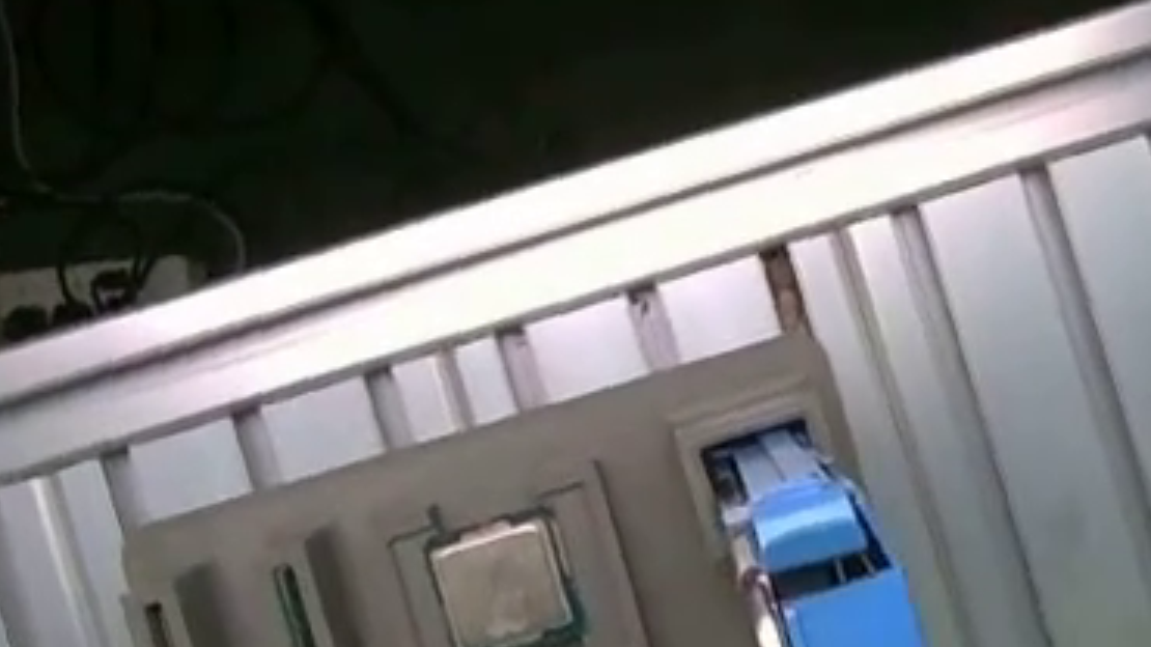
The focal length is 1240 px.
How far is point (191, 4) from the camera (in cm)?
116.6
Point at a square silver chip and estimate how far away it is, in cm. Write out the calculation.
Pixel: (499, 573)
Opposite edges: (441, 605), (561, 571)
Apparent size = sqrt((561 - 441)^2 + (605 - 571)^2) = 125 px
Real size: about 3.4 cm
Depth = focal length * real size / apparent size = 1240 * 3.4 / 125 = 33.7 cm
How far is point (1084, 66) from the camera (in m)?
0.36
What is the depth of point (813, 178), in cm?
35.8
